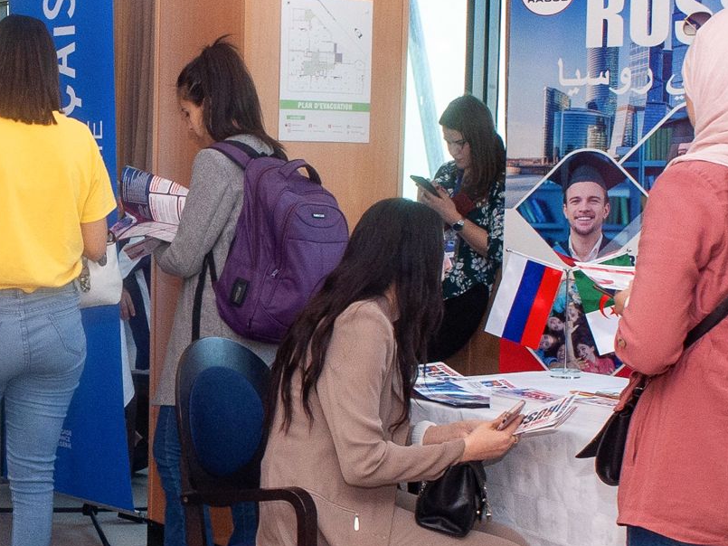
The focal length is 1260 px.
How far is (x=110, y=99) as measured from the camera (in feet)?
13.2

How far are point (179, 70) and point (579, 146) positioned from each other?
4.24 feet

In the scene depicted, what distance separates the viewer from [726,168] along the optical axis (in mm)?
1623

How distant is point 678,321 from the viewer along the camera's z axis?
5.34 ft

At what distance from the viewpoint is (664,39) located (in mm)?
3861

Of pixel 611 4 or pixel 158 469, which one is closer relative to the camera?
pixel 158 469

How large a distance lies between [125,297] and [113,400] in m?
0.55

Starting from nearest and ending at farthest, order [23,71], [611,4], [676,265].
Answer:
[676,265] → [23,71] → [611,4]

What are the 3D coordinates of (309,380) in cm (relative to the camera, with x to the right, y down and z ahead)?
(-10, 20, 232)

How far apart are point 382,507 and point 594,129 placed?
78.9 inches

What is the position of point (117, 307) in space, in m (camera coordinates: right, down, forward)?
(-0.78, 0.11, 4.02)

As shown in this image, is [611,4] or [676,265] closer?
[676,265]

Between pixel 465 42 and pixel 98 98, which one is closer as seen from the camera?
pixel 98 98

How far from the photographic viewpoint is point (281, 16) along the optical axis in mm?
3745

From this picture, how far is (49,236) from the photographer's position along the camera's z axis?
2960 millimetres

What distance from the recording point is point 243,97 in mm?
3195

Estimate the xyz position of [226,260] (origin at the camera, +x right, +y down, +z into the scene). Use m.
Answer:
(-0.34, -0.03, 3.13)

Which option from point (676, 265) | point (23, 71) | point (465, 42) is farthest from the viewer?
point (465, 42)

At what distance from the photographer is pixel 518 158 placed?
164 inches

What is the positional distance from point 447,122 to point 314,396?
2.39 metres

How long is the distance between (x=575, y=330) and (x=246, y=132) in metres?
1.41

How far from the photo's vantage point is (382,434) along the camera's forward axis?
7.62ft

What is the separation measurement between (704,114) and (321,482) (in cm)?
105
